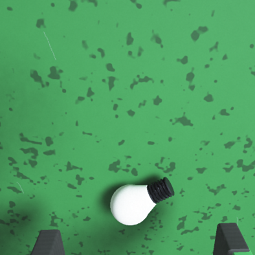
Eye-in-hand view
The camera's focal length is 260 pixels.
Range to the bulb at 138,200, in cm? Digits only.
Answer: 16.1
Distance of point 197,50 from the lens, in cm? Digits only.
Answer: 14.3
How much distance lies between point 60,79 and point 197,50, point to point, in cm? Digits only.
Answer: 7.8
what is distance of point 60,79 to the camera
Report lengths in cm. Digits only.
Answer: 15.2
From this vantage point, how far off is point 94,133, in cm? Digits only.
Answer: 16.6
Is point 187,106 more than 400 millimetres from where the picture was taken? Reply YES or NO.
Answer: NO
